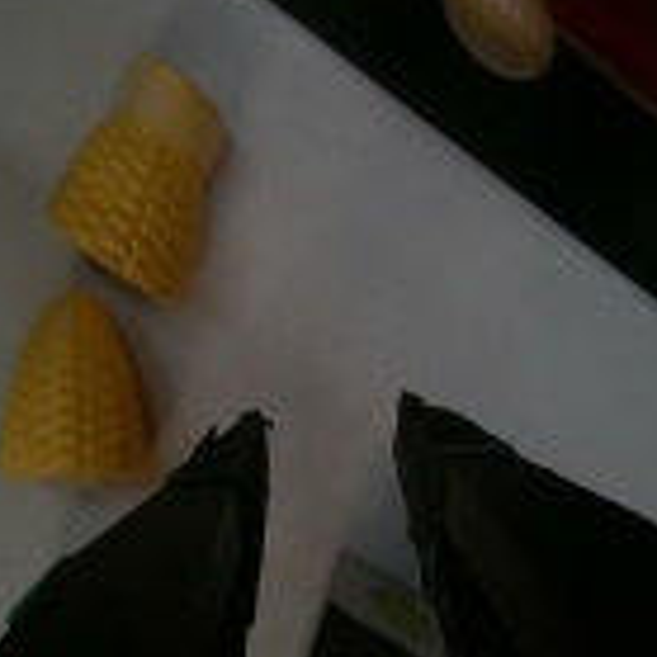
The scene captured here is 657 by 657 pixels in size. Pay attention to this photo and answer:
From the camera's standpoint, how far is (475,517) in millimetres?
103

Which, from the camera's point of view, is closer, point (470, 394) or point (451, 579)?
point (451, 579)

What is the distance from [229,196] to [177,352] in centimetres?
3.9

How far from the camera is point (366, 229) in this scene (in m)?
0.215

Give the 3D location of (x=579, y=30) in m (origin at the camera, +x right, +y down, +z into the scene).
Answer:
(0.066, -0.059, 0.200)

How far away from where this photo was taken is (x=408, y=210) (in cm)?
21.3

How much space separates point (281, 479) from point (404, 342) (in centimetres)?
4.8

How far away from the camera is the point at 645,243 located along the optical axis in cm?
21.0

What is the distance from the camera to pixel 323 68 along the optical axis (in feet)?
0.708

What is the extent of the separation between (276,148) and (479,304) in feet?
0.220

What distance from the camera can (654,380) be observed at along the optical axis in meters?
0.203

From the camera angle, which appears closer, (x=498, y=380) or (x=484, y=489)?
(x=484, y=489)

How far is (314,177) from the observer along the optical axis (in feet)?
0.709

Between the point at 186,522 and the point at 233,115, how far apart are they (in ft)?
0.446

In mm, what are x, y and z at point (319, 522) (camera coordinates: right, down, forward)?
(-3, 43, 219)

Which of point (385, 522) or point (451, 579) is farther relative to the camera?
point (385, 522)

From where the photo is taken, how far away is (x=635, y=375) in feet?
0.668

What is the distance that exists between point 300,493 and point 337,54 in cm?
9.7

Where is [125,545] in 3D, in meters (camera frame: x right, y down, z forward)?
(-0.026, 0.021, 0.092)

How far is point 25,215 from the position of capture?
22.3 cm

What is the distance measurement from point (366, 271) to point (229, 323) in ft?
0.139
